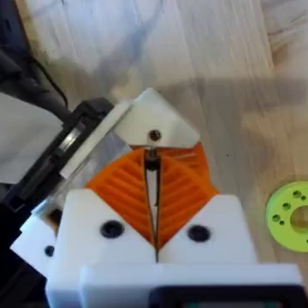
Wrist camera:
Checking: how far is the white holder at (158, 120) from my camera right now? Give it in metres. Roughly is fine. Number only.
0.22

Checking: how far is the surface at (83, 135) from my camera right now? Give it in metres. Roughly is fine. Number only.
0.21

Checking: how far is the surface at (116, 145) from my camera right now? Give it in metres. Roughly is fine. Number only.
0.41

Checking: how far is the surface at (146, 98) from my camera right now? Give it in metres. Roughly is fine. Number only.
0.22

Checking: how far is the surface at (302, 205) from my camera right now? Give it in metres. Roughly is fine. Number only.
0.38

Checking: how far is the surface at (21, 276) from my camera right now? Give it in metres. Roughly is fine. Number only.
0.34

Depth estimate for the surface at (101, 292), please. Give it in metres. Roughly is fine. Number only.
0.11

